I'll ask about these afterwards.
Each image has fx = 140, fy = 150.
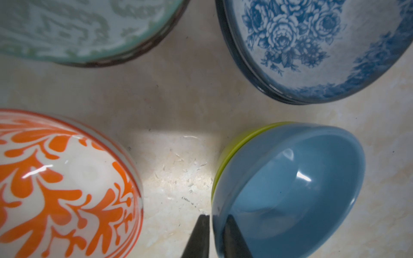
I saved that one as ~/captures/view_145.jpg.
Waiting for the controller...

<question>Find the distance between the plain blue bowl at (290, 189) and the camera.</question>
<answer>13.6 centimeters</answer>
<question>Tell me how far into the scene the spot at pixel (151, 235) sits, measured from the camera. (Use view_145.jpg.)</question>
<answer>16.6 centimeters</answer>
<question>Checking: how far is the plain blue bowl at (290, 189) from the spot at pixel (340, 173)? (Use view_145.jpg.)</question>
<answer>4.1 centimeters</answer>
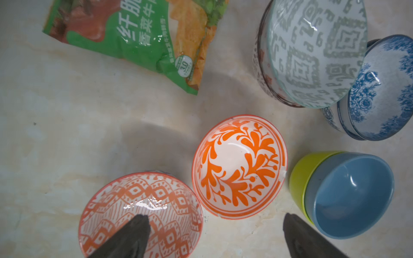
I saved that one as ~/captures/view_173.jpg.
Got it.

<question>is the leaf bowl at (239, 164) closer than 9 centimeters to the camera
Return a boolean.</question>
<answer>False</answer>
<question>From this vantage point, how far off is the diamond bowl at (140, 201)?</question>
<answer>18.9 centimeters</answer>
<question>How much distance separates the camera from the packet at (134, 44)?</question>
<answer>13.7 centimeters</answer>
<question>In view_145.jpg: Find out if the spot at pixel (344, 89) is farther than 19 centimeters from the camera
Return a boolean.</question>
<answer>False</answer>
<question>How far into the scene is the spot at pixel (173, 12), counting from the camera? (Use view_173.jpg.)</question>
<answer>13.4 centimeters</answer>
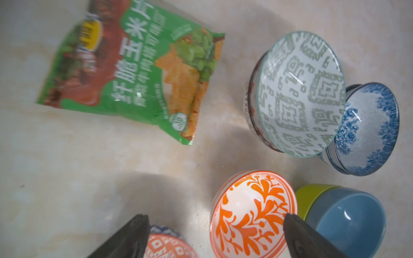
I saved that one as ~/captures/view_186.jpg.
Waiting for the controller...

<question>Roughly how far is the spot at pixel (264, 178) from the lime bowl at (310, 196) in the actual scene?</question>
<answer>9.4 centimeters</answer>
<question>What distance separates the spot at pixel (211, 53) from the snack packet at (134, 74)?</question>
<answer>8.5 centimeters</answer>
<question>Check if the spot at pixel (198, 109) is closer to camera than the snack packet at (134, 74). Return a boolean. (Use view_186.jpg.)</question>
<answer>False</answer>
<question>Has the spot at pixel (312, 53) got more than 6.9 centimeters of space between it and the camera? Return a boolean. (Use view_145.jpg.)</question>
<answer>True</answer>
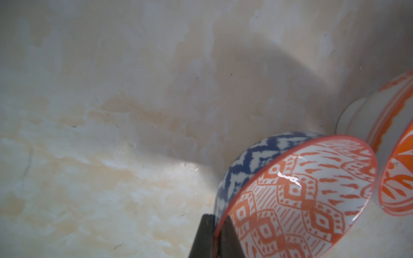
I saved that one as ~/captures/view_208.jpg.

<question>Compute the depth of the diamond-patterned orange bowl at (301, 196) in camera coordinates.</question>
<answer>12.8 centimeters</answer>
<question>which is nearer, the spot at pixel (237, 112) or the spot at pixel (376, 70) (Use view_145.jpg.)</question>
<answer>The spot at pixel (376, 70)</answer>
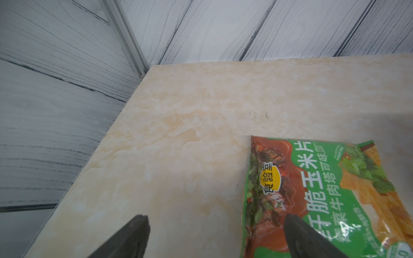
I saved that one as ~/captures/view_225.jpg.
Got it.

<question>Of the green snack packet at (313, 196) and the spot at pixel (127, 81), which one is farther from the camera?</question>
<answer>The spot at pixel (127, 81)</answer>
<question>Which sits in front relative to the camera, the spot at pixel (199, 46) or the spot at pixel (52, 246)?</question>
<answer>The spot at pixel (52, 246)</answer>
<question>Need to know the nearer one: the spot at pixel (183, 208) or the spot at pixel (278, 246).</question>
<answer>The spot at pixel (278, 246)</answer>
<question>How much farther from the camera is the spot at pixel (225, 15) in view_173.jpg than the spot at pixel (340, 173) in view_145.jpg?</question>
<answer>6.6 centimeters</answer>
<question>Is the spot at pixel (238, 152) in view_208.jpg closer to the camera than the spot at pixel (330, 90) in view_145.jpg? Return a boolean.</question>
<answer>False</answer>
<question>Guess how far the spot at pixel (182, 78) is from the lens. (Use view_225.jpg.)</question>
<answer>34.3 centimeters</answer>
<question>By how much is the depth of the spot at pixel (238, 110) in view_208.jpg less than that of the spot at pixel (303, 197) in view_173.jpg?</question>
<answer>8.1 centimeters</answer>
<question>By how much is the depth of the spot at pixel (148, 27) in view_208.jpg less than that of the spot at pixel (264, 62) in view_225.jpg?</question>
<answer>26.7 centimeters</answer>
